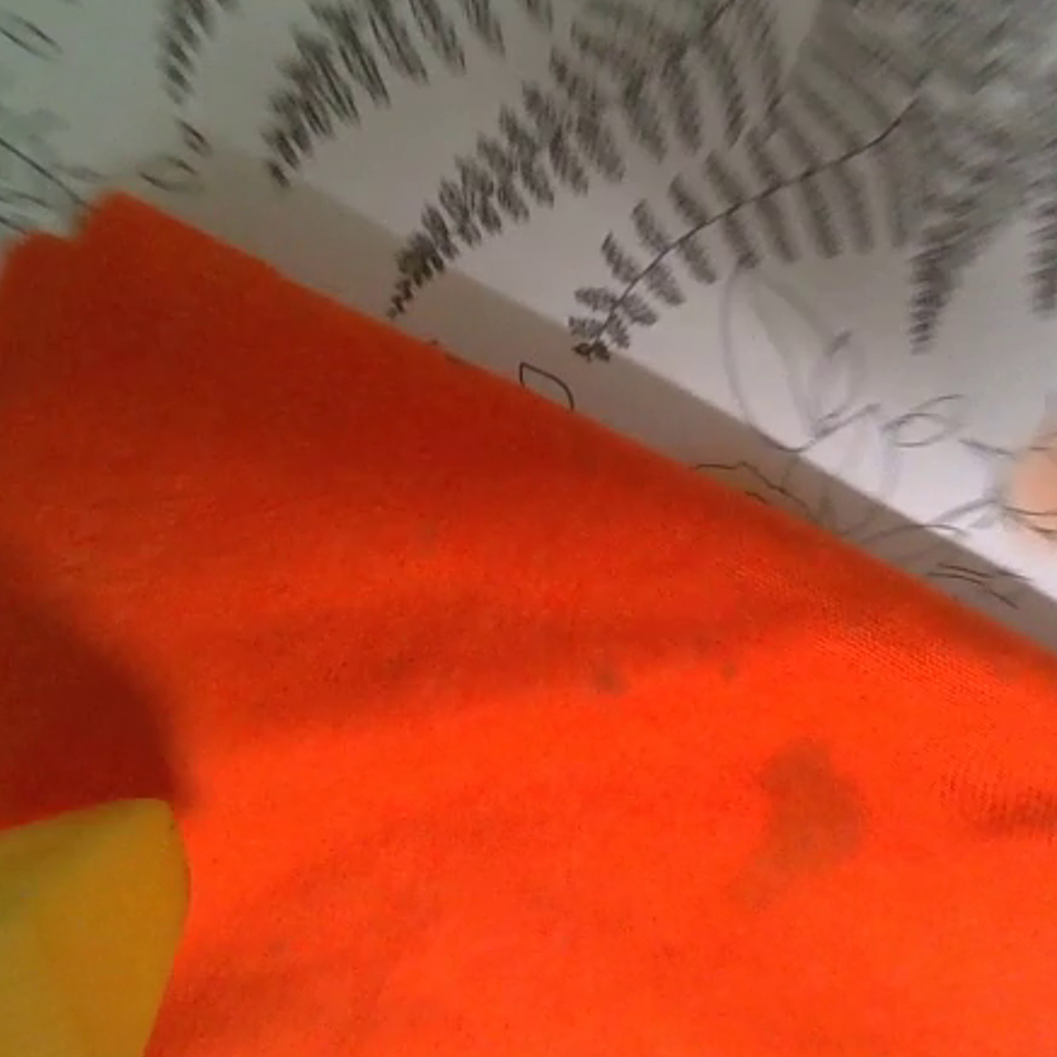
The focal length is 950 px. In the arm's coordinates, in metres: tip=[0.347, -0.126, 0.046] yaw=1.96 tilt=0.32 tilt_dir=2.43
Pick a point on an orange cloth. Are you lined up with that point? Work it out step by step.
Orange cloth: pixel (559, 763)
Spot straight below the gripper: (564, 707)
Gap right in the picture ~ -0.001 m
Gap up in the picture ~ -0.008 m
Picture right, in the arm's axes = (cos(yaw), sin(yaw)) = (cos(1.96), sin(1.96)) = (-0.379, 0.925)
Picture up, in the arm's axes = (-sin(yaw), cos(yaw)) = (-0.925, -0.379)
Move = gap right * picture right + gap up * picture up = -0.001 * (-0.379, 0.925) + (-0.008) * (-0.925, -0.379) = (0.008, 0.002) m
New position = tip + move = (0.347, -0.126) + (0.008, 0.002) = (0.355, -0.124) m
Length of the move = sqrt(0.008**2 + 0.002**2) = 0.008 m
Lined up (within 0.02 m)? 0.008 < 0.02, so yes
